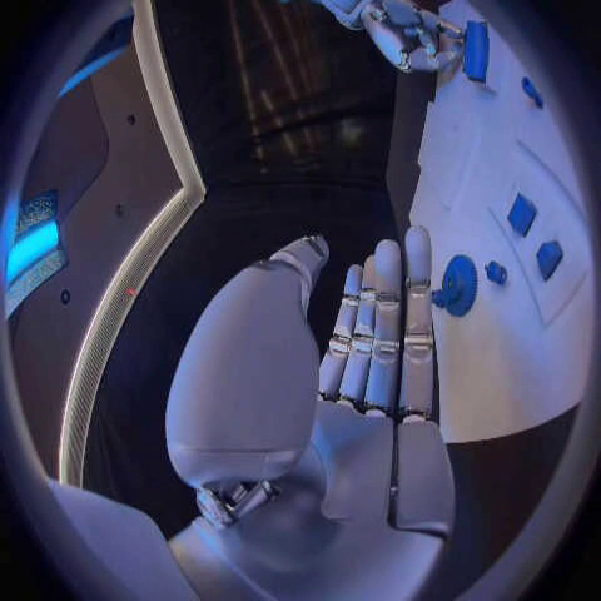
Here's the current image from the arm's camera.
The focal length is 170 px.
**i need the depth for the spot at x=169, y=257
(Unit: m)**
About 1.037 meters.

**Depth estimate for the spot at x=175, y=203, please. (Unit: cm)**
About 113.2 centimeters.

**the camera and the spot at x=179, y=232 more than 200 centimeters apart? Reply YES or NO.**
NO.

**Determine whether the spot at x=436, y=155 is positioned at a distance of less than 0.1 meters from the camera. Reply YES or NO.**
NO.

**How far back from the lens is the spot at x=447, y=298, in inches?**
About 6.2 inches.

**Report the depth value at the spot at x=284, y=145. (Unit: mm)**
About 1141 millimeters.

